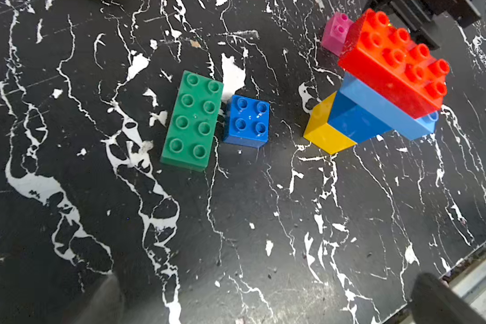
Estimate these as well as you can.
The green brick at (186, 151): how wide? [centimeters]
3.0 centimeters.
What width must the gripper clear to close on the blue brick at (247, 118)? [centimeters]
3.3 centimeters.
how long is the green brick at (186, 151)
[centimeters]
6.5 centimeters.
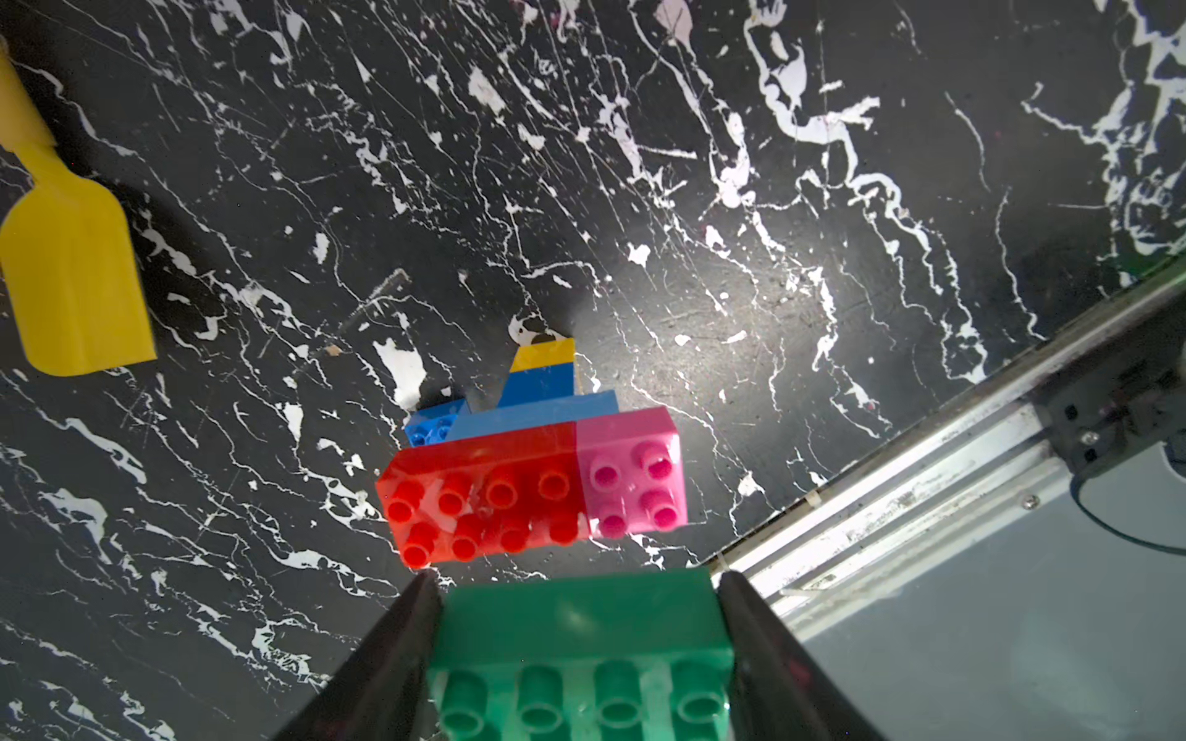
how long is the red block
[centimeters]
6.1 centimeters.
